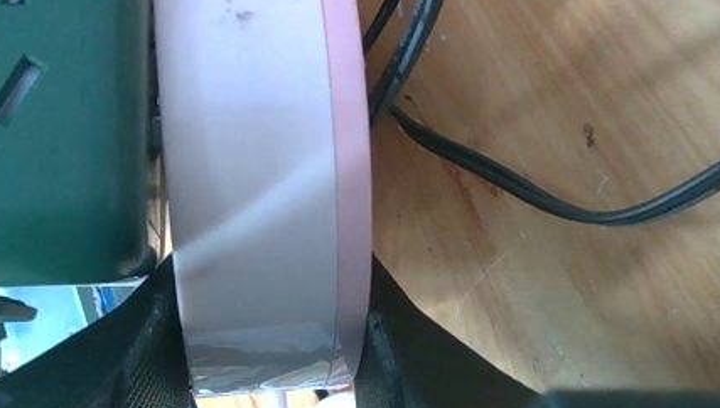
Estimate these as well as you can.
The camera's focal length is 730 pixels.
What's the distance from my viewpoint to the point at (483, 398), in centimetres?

7.6 cm

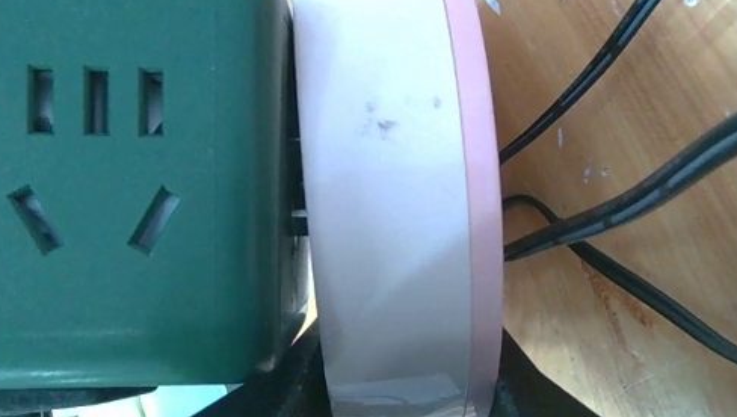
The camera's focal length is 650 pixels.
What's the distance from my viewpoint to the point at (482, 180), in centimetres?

9.1 cm

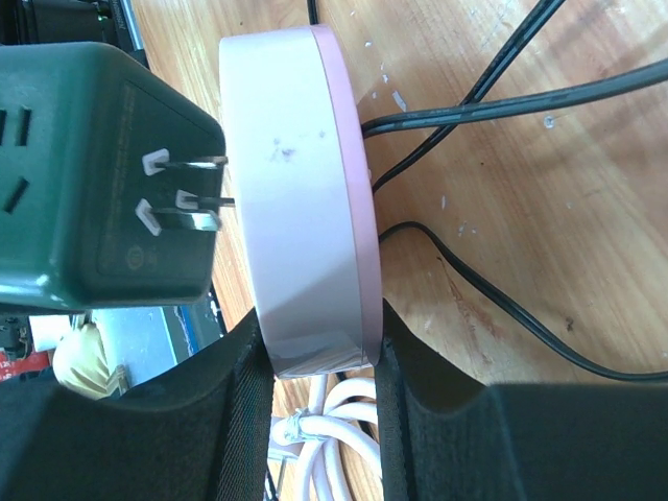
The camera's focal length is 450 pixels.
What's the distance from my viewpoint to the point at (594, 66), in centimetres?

10.0 cm

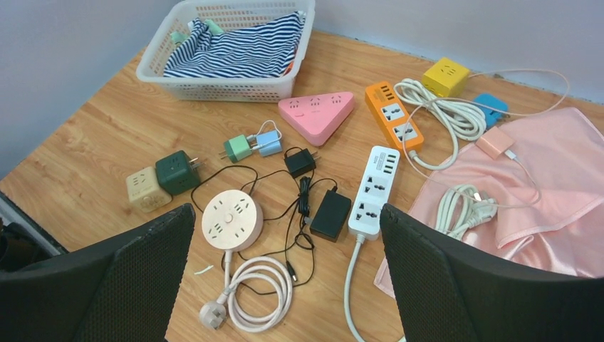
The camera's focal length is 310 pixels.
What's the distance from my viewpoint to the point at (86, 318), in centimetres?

7.4 cm

